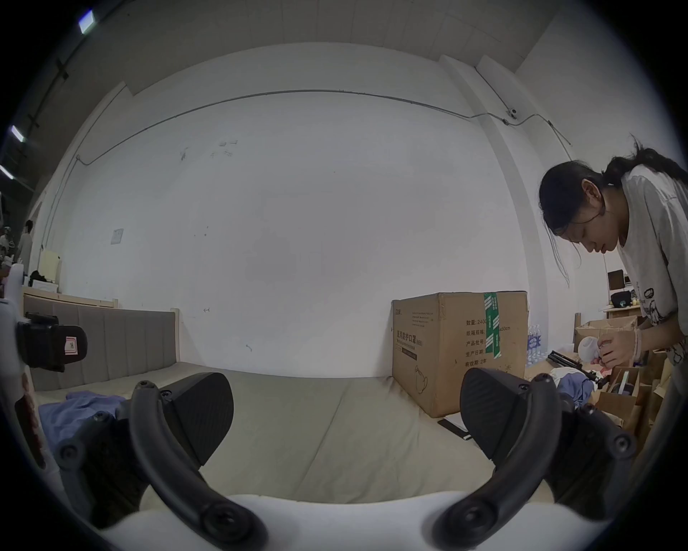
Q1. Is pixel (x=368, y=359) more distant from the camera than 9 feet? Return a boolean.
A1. false

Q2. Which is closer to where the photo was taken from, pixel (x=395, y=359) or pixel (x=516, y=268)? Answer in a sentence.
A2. Pixel (x=395, y=359) is closer to the camera.

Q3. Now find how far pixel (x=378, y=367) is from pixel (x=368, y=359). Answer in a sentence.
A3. It comes to 0.3 feet.

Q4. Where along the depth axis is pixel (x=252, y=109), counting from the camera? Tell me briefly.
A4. About 5.1 feet.

